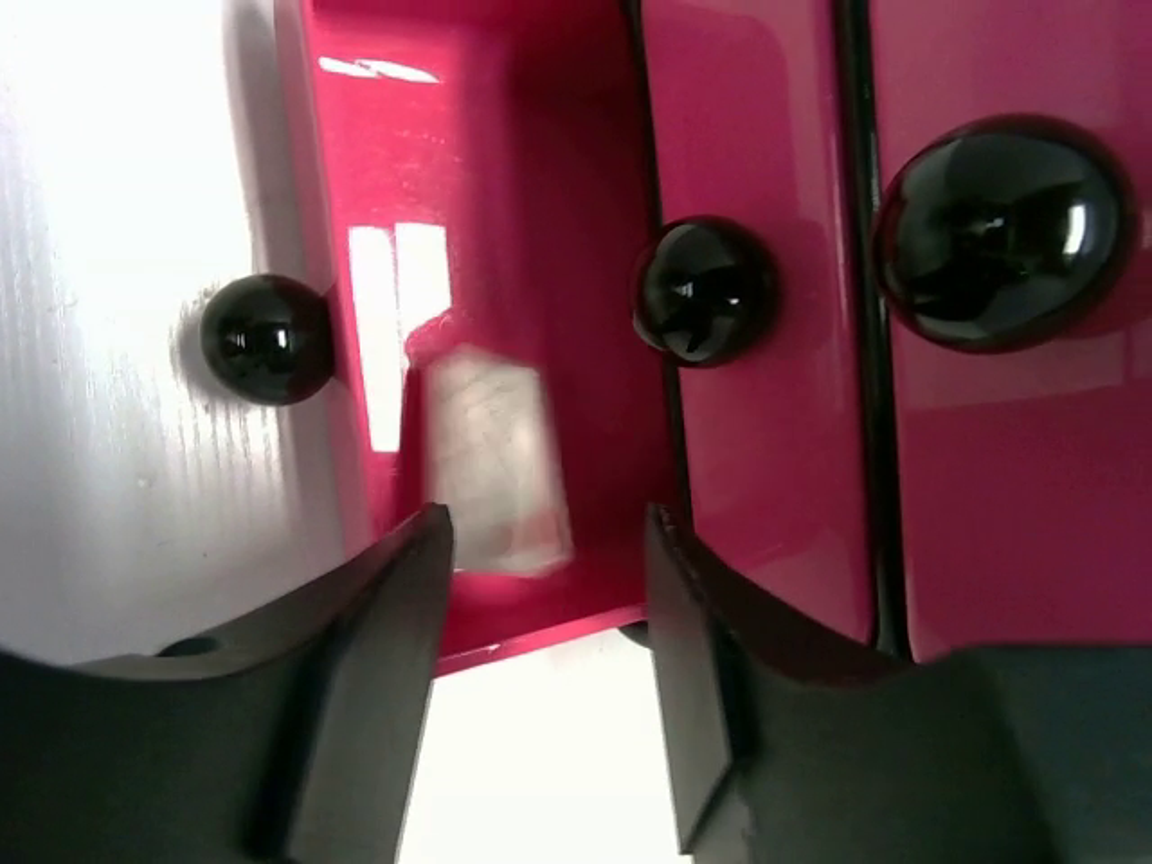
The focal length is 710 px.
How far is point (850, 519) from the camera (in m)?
0.132
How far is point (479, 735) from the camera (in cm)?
22.5
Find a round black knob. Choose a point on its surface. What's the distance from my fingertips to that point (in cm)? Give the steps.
Where the fingertips would meet: at (546, 521), depth ≈ 14.9 cm
Round black knob: at (1005, 224), depth ≈ 8.3 cm
Ahead = object depth - fingertip depth = 8.3 - 14.9 = -6.6 cm
Right of the fingertips ≈ 5.7 cm
Down from the fingertips ≈ -4.3 cm
Straight-line distance = √(ahead² + right² + down²) = √((-6.6)² + 5.7² + (-4.3)²) = 9.7 cm
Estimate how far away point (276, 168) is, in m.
0.185
